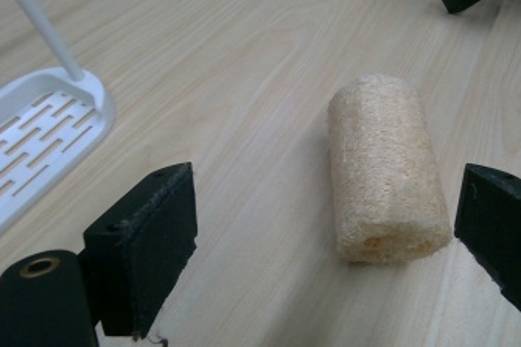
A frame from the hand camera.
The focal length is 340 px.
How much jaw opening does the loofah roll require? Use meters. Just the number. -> 0.048
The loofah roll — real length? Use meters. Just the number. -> 0.089
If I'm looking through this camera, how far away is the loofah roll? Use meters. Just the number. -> 0.139
